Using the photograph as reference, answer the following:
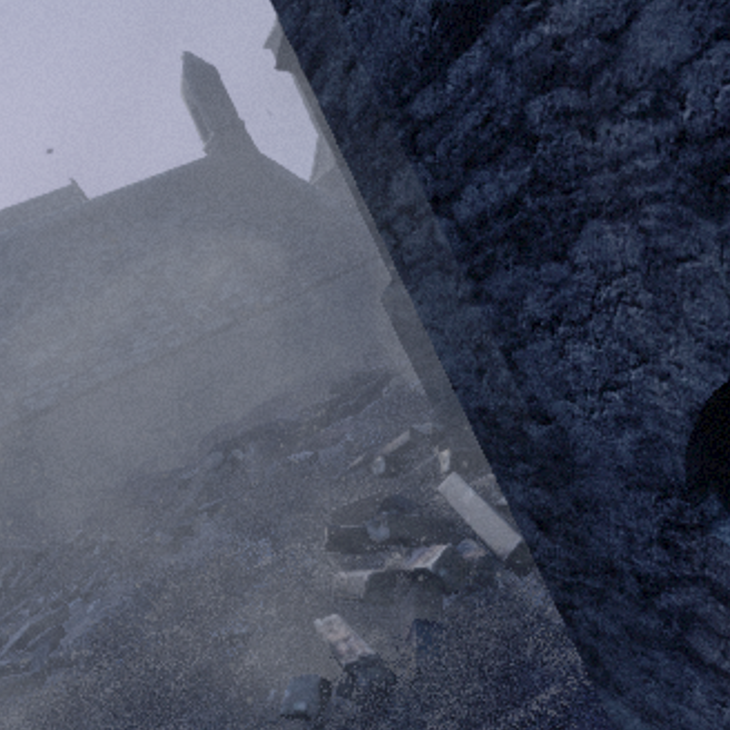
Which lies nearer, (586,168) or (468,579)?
(586,168)

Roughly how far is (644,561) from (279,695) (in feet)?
10.6

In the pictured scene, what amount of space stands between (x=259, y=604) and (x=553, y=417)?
4.79 meters

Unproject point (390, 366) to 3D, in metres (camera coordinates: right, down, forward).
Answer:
(0.50, -0.02, 15.94)

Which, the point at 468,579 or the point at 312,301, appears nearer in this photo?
the point at 468,579

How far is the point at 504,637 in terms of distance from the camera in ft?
14.5

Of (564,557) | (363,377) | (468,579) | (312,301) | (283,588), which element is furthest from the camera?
(312,301)

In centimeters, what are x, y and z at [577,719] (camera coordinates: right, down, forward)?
(102, 173, 375)

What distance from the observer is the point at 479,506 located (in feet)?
19.4

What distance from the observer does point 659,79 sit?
5.94 feet

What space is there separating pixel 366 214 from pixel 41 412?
13.8 metres

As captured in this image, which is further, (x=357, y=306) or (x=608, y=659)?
(x=357, y=306)

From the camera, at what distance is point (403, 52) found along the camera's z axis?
2.54 meters

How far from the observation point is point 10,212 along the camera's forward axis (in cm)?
3479

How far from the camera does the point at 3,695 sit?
25.0ft

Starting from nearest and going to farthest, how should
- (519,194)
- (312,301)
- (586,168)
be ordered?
(586,168), (519,194), (312,301)

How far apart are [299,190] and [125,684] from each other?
20.7m

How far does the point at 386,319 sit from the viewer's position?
2216 centimetres

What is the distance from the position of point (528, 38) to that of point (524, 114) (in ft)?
0.75

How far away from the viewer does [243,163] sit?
2613 cm

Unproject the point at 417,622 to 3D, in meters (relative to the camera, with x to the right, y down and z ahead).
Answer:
(0.30, 1.60, 4.66)

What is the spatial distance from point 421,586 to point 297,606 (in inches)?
47.3

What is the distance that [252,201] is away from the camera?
2427cm
